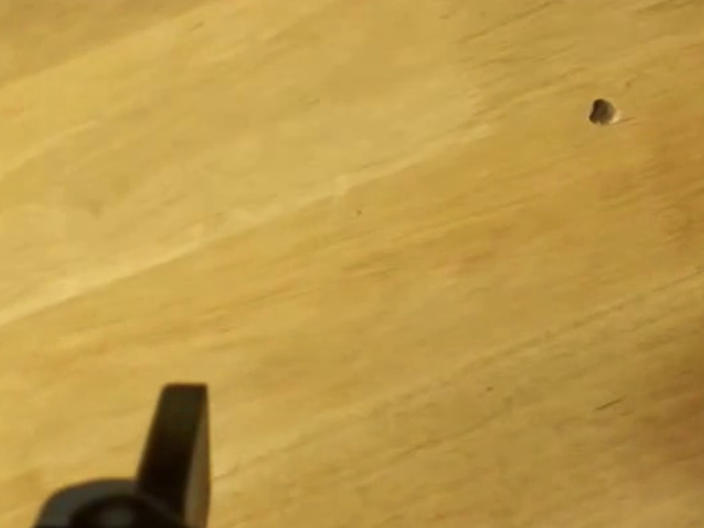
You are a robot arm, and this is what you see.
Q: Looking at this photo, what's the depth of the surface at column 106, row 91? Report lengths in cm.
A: Close to 33.2 centimeters.
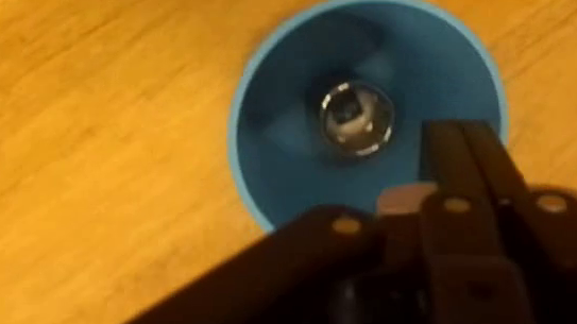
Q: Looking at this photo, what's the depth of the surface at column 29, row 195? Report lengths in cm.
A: Close to 28.7 centimeters.
